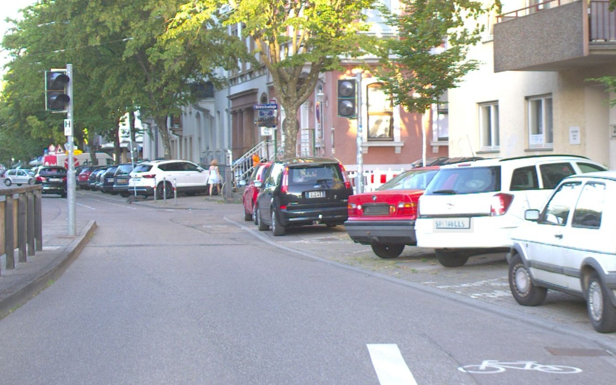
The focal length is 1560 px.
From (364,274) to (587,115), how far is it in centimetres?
1328

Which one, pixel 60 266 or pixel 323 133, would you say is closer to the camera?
pixel 60 266

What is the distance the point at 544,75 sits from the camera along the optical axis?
119 ft

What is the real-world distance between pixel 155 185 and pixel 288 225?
33.4 m

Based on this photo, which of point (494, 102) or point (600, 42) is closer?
point (600, 42)

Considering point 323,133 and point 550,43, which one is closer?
point 550,43

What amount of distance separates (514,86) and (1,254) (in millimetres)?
21570

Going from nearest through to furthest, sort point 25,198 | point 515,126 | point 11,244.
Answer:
1. point 11,244
2. point 25,198
3. point 515,126

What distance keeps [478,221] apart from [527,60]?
13.2m

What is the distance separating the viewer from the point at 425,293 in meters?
18.7

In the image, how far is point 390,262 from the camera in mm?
23618

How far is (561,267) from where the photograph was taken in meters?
15.2

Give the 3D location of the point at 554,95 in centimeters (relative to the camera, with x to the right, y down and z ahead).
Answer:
(565, -222, 3562)

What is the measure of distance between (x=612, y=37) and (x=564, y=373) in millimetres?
18652

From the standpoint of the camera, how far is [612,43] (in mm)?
32084

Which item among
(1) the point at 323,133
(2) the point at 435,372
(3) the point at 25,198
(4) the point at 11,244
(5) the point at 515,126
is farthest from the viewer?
(1) the point at 323,133

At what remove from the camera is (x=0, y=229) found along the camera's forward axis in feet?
61.4

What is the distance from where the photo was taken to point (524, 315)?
624 inches

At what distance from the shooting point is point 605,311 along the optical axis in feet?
46.1

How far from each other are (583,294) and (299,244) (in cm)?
1461

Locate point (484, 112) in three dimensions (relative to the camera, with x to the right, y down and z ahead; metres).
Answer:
(4.61, -2.08, 40.59)

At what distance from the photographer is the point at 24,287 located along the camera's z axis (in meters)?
17.8

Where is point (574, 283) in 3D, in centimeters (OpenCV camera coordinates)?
(256, 87, 1488)
